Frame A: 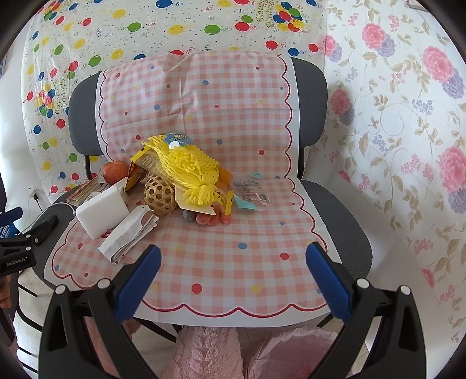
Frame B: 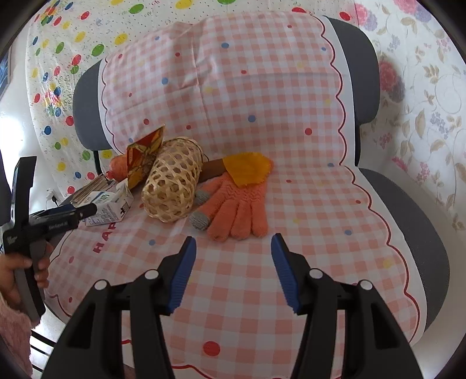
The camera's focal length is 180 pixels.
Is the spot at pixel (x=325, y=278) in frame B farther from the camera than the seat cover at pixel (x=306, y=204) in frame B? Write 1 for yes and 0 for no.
0
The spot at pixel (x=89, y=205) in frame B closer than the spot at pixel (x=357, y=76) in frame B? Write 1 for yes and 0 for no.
1
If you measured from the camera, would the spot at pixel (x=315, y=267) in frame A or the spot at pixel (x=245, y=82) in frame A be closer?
spot at pixel (x=315, y=267) in frame A
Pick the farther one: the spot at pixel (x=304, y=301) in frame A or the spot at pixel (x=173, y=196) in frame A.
spot at pixel (x=173, y=196) in frame A
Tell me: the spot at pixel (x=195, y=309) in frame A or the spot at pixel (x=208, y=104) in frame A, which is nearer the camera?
spot at pixel (x=195, y=309) in frame A
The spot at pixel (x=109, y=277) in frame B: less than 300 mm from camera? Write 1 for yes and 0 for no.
1
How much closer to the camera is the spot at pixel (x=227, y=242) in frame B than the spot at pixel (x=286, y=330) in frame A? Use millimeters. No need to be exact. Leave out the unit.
112
